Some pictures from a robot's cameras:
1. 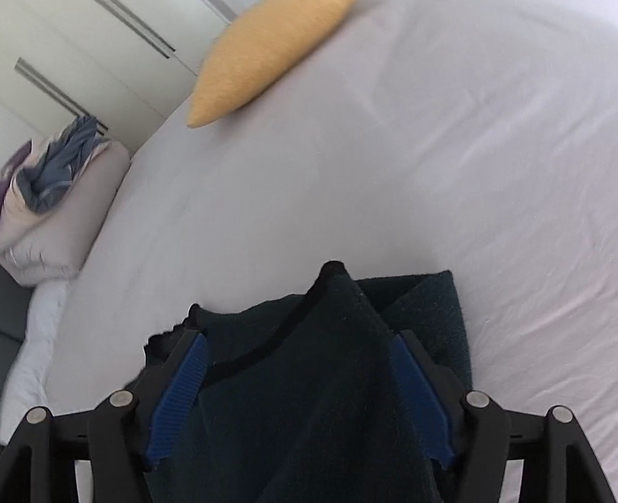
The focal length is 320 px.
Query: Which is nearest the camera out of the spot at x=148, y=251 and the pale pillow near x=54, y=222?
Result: the spot at x=148, y=251
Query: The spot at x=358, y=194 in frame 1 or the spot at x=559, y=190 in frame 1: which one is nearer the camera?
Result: the spot at x=559, y=190 in frame 1
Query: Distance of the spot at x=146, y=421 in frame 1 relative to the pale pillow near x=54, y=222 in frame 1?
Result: 1.221 meters
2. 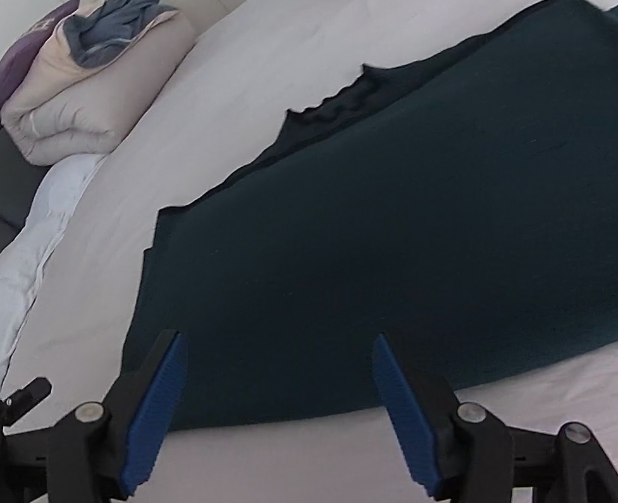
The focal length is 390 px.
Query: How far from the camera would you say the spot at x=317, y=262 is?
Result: 0.240 meters
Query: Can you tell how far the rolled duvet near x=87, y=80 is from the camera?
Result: 0.965 meters
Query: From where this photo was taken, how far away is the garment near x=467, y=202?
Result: 0.193 meters
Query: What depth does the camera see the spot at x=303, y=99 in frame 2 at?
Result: 0.405 meters
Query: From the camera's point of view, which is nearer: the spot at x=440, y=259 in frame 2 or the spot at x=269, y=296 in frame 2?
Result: the spot at x=440, y=259 in frame 2
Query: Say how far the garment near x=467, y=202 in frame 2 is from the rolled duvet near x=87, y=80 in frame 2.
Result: 1.192 meters
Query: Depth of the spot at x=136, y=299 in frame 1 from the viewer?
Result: 0.454 meters
